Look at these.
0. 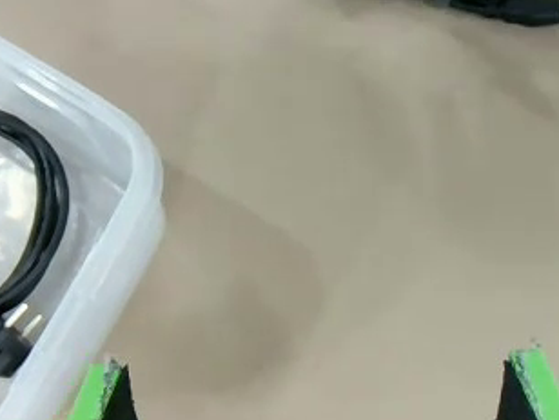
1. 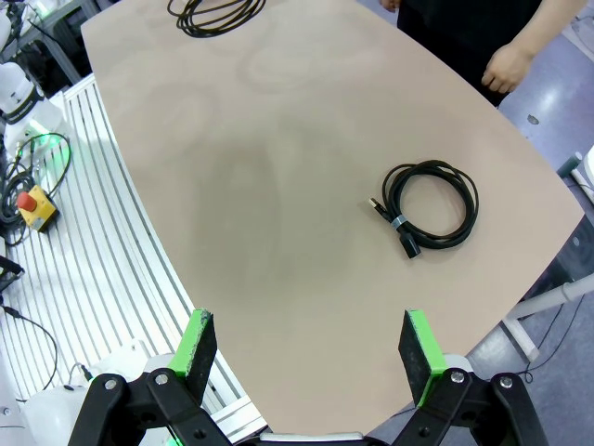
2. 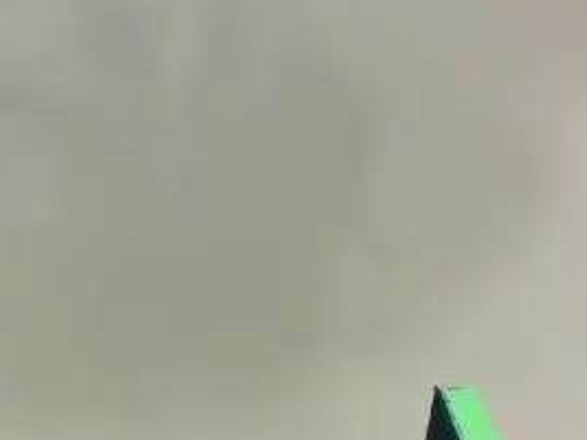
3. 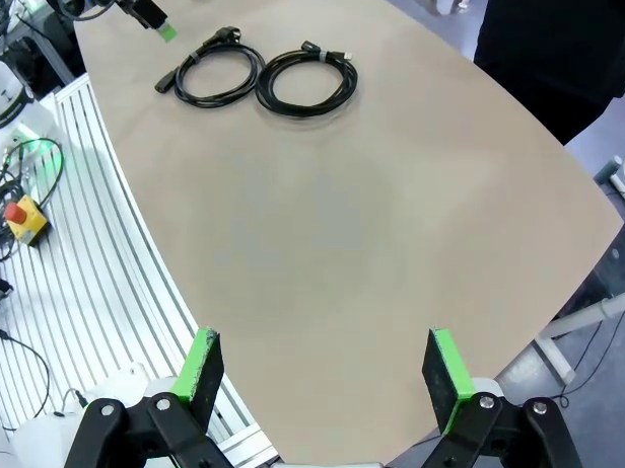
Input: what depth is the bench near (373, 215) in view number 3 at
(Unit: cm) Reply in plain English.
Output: In camera coordinates, the bench near (373, 215) in view number 3 has a depth of 45.4 centimeters.
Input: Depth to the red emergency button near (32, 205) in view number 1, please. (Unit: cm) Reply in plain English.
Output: Seen from the camera, the red emergency button near (32, 205) in view number 1 lies at a depth of 57.4 centimeters.
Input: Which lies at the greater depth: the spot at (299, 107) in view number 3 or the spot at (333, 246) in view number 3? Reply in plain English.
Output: Depth comparison of the spot at (299, 107) in view number 3 and the spot at (333, 246) in view number 3: the farther is the spot at (299, 107) in view number 3.
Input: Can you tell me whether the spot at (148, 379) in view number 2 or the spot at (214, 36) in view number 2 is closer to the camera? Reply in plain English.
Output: Depth-wise, of the spot at (148, 379) in view number 2 and the spot at (214, 36) in view number 2, the nearer is the spot at (148, 379) in view number 2.
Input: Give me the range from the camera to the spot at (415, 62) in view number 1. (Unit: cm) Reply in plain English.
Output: The camera sees the spot at (415, 62) in view number 1 at a depth of 55.3 centimeters.
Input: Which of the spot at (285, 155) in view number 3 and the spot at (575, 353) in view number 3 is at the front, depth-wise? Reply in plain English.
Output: Of the spot at (285, 155) in view number 3 and the spot at (575, 353) in view number 3, nearest the camera position is the spot at (285, 155) in view number 3.
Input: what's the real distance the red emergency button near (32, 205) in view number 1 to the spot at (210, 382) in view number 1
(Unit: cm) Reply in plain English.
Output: Going straight from the red emergency button near (32, 205) in view number 1 to the spot at (210, 382) in view number 1 covers 54.9 centimeters.
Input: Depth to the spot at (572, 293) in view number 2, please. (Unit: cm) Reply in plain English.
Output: The spot at (572, 293) in view number 2 sits 45.3 centimeters from the camera.
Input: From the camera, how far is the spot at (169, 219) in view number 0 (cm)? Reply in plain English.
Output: The range from the camera to the spot at (169, 219) in view number 0 is 42.9 centimeters.
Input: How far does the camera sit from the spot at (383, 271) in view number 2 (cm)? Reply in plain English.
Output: The distance between the camera and the spot at (383, 271) in view number 2 comes out to 43.9 centimeters.
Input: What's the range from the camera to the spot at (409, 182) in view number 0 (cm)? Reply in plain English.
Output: The depth of the spot at (409, 182) in view number 0 is 42.2 centimeters.
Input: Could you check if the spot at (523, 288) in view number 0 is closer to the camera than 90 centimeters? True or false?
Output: true
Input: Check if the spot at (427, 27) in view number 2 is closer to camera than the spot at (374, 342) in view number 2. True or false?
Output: false
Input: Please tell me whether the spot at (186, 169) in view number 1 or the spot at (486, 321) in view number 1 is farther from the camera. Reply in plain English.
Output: Seen from the camera, of the spot at (186, 169) in view number 1 and the spot at (486, 321) in view number 1 the further one is the spot at (186, 169) in view number 1.
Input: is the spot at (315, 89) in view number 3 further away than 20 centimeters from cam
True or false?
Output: true
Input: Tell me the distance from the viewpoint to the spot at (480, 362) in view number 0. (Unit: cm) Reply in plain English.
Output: The picture puts the spot at (480, 362) in view number 0 at a depth of 38.8 centimeters.
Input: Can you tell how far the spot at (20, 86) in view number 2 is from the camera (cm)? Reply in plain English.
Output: From the lens, the spot at (20, 86) in view number 2 is about 44.9 centimeters away.
